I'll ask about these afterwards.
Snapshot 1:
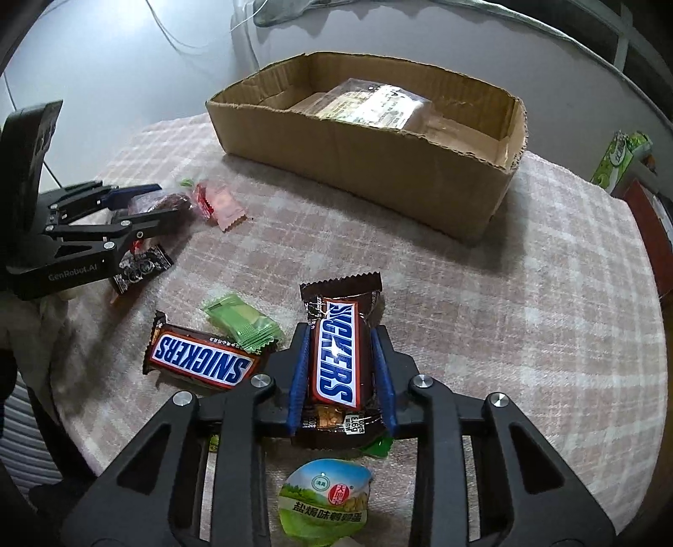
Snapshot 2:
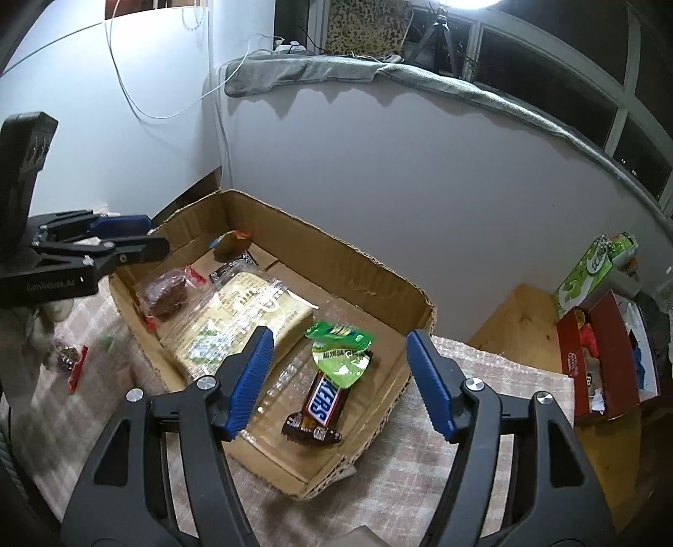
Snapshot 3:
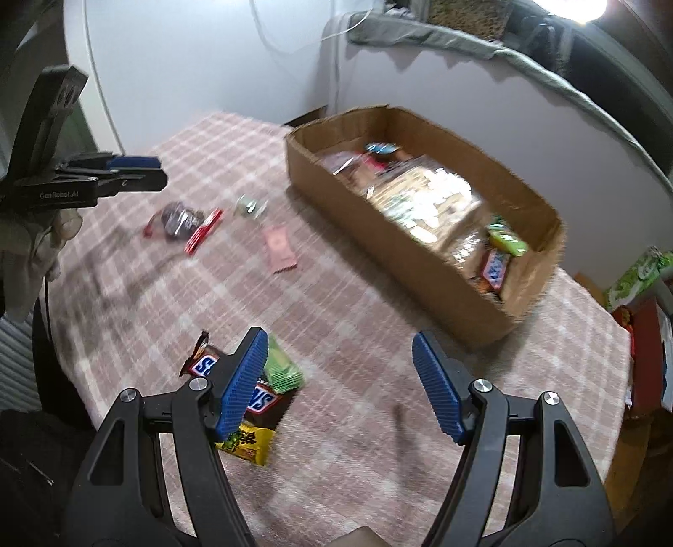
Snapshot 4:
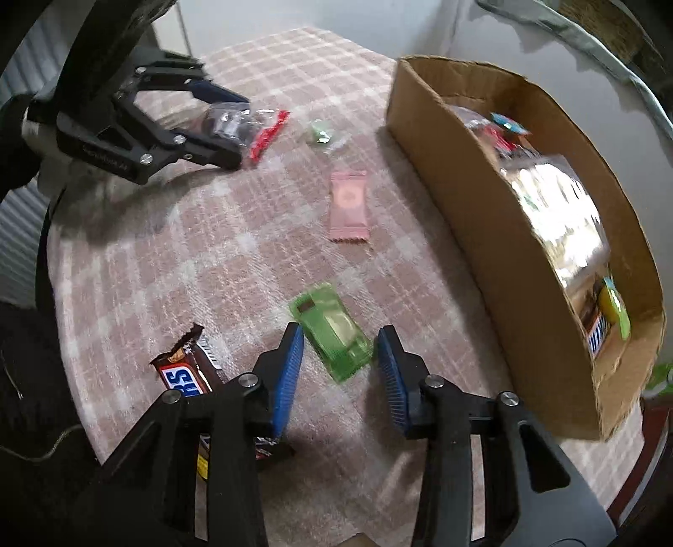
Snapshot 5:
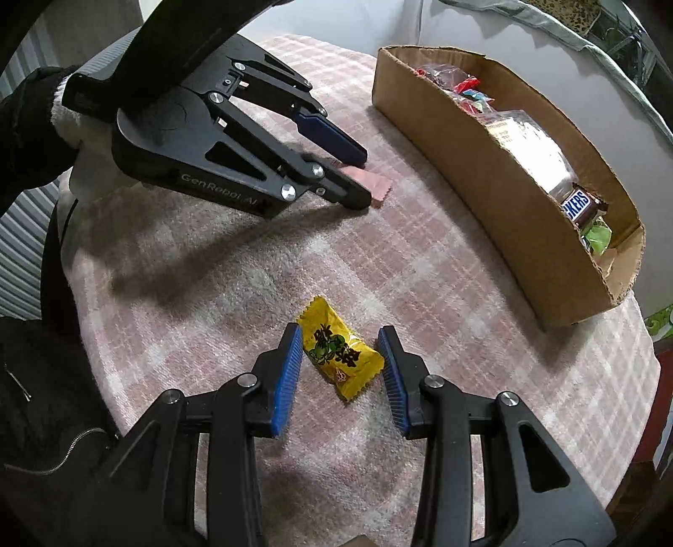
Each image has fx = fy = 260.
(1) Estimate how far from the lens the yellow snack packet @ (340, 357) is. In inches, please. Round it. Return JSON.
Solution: {"estimate_in": 4}
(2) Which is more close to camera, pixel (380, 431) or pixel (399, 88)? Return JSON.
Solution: {"estimate": "pixel (380, 431)"}
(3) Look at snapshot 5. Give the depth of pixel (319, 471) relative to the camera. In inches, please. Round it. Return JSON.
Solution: {"estimate_in": 4}
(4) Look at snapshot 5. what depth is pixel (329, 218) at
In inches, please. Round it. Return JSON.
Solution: {"estimate_in": 6}
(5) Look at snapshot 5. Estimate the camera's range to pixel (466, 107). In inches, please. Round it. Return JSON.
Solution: {"estimate_in": 7}
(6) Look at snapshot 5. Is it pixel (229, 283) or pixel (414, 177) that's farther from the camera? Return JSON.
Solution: {"estimate": "pixel (414, 177)"}
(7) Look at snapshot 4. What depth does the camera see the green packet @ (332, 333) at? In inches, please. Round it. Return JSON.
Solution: {"estimate_in": 5}
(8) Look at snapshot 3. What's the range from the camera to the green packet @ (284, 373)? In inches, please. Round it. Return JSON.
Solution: {"estimate_in": 6}
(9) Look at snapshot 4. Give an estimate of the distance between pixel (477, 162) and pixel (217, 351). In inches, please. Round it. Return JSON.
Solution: {"estimate_in": 6}
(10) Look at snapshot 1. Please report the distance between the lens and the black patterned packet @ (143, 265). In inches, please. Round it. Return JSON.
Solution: {"estimate_in": 6}
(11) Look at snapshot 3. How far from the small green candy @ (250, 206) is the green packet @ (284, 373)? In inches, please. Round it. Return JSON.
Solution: {"estimate_in": 7}
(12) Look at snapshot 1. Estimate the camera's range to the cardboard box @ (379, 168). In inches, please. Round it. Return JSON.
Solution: {"estimate_in": 6}
